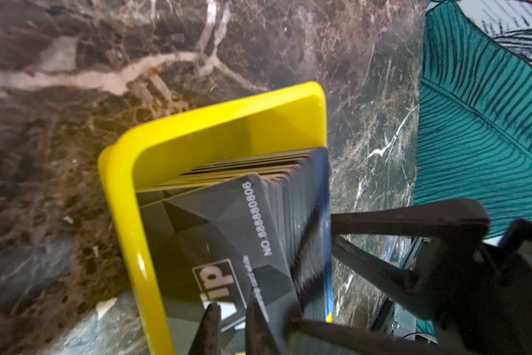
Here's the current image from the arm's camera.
lateral and vertical end effector move to the yellow tray at pixel (210, 124)	0.4 cm to the left and 6.4 cm up
the yellow tray at pixel (210, 124) forward distance from tips along the gripper's pointing direction	0.8 cm
